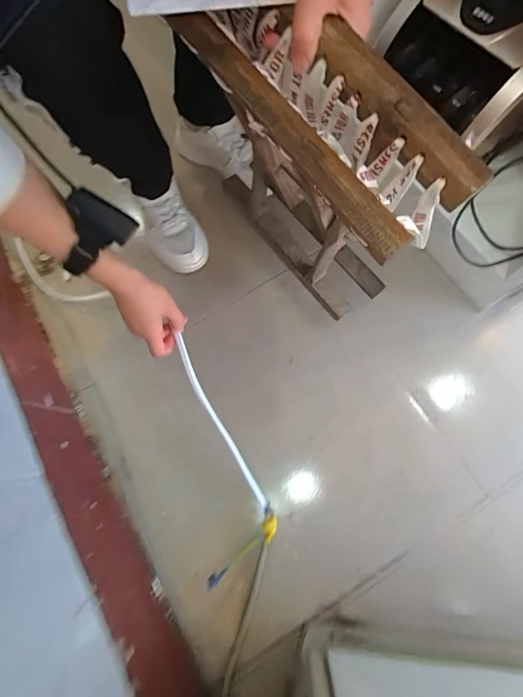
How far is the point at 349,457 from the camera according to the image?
56.7 centimetres

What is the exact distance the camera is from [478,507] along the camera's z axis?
1.734 feet

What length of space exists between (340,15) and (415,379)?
0.493 metres

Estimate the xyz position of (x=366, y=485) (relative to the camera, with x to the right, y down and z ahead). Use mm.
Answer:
(162, 212, 553)

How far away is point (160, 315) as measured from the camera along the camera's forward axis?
18.67 inches

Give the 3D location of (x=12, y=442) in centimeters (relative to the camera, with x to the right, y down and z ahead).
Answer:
(-29.1, 11.0, 41.8)

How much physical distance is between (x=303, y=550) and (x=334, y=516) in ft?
0.223

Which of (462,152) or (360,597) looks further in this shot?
(360,597)

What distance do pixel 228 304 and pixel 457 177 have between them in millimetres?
463

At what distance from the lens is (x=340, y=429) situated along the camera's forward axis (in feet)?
1.924

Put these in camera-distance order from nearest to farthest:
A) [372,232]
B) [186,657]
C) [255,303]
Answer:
[372,232]
[186,657]
[255,303]

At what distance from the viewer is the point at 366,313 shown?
0.620 metres

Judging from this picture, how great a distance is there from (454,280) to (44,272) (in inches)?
29.95

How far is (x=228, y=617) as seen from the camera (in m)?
0.502

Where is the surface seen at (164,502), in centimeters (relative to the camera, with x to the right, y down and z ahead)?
(-15.2, 24.3, 56.3)

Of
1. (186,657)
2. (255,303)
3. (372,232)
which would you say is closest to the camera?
(372,232)

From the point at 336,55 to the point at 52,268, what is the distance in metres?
0.631

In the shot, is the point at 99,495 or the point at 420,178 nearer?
the point at 420,178

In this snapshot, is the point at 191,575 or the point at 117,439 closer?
the point at 191,575

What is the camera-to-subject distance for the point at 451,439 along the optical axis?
0.572m

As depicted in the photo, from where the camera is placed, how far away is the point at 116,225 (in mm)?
390

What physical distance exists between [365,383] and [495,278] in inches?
9.98

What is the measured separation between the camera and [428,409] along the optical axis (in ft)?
1.931
